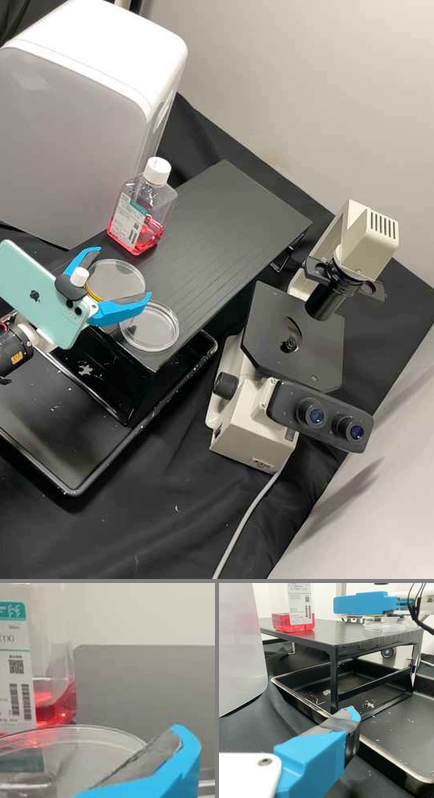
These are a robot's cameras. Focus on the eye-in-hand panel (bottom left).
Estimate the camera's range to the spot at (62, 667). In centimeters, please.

32.0 cm from the camera.

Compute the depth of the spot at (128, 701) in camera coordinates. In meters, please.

Its depth is about 0.405 m.

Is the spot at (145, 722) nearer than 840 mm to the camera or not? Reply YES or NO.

YES.

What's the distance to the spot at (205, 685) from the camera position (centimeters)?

Somewhere near 44.6 cm.

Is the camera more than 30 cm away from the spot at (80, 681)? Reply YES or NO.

YES.

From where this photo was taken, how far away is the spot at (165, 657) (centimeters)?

The depth is 59.9 cm.

